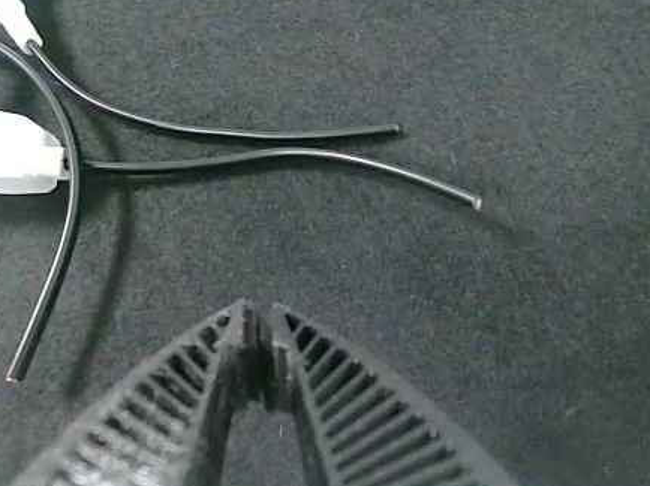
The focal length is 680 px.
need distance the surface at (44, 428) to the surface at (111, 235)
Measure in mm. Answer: Looks like 59 mm.
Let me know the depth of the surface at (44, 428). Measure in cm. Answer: Depth: 19.3 cm.
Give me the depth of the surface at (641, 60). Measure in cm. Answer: I'd estimate 19.8 cm.
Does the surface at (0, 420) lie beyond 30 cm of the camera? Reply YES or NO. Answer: NO
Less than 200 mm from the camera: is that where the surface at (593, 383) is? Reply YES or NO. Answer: YES
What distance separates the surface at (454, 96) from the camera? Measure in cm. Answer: 20.4 cm or so.
